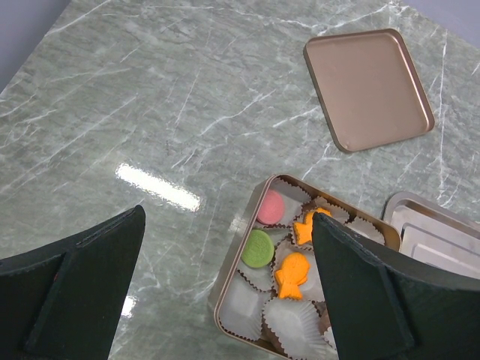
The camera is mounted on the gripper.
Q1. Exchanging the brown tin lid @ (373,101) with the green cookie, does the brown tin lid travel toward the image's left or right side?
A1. Left

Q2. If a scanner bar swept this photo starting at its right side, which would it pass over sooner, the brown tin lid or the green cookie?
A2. The brown tin lid

